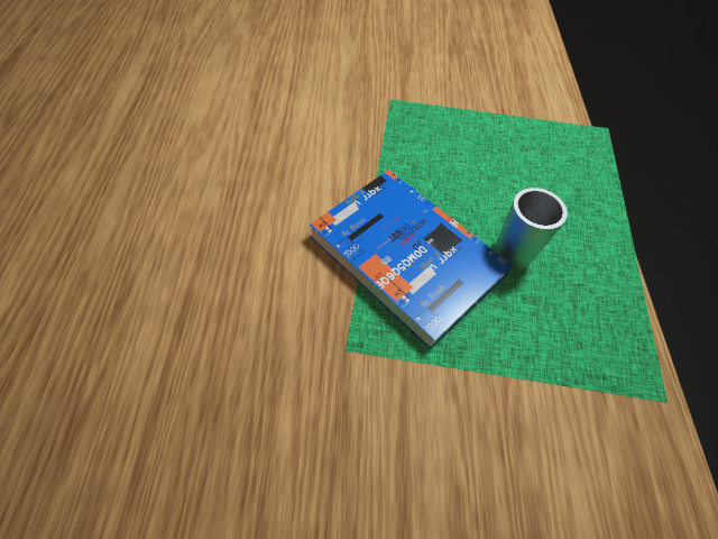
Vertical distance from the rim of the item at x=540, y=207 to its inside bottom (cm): 8.7
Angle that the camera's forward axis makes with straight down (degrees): 32
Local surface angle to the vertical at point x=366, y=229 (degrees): 90
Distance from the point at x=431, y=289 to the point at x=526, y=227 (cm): 12.1
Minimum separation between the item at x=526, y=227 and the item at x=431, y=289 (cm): 0.7
